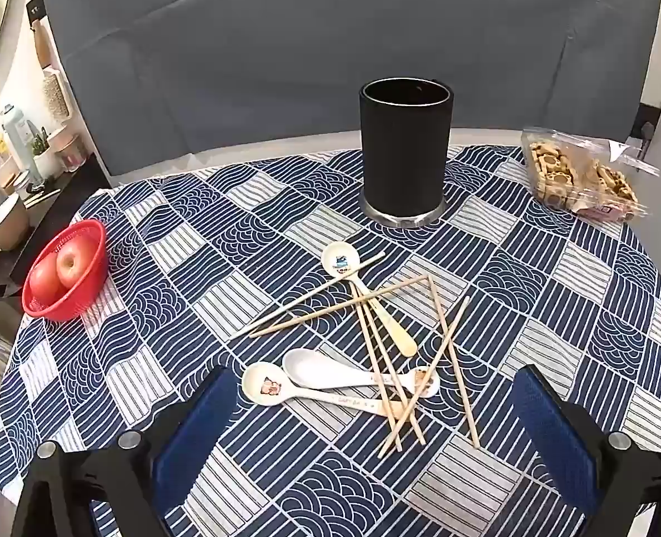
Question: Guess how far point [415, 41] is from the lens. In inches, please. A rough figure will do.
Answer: 18 in

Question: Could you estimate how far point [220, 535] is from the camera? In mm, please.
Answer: 214 mm

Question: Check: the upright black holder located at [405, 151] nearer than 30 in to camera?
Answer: yes

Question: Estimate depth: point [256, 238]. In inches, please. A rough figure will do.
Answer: 17 in

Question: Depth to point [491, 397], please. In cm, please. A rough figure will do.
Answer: 27 cm

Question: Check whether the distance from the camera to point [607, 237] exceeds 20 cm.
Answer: yes

